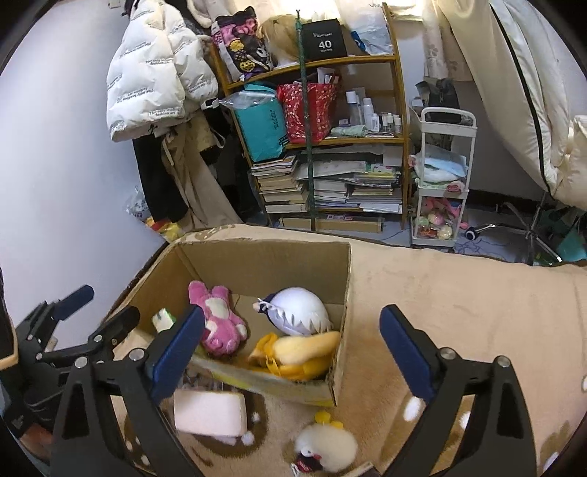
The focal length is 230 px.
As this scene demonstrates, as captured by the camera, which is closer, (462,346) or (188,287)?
(462,346)

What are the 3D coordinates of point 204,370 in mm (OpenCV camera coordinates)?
(-97, 139, 206)

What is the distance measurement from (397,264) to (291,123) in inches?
28.13

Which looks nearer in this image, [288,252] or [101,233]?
[288,252]

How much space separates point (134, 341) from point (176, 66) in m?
0.856

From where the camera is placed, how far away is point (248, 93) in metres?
0.723

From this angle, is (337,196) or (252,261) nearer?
(252,261)

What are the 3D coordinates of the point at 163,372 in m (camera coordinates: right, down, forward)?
(-0.047, 0.047, 0.062)

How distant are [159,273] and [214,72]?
857 millimetres

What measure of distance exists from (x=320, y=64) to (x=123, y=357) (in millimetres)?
981

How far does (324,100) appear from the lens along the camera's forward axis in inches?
28.26

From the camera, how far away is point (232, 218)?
43.27 inches

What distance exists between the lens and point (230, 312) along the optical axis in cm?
28.5

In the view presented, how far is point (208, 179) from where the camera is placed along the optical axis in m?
0.971

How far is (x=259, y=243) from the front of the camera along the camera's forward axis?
0.834ft

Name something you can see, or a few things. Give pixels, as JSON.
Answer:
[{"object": "small white plush", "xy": [327, 448]}]

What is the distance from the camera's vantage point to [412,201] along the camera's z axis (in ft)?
2.912

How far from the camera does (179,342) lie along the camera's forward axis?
0.257ft
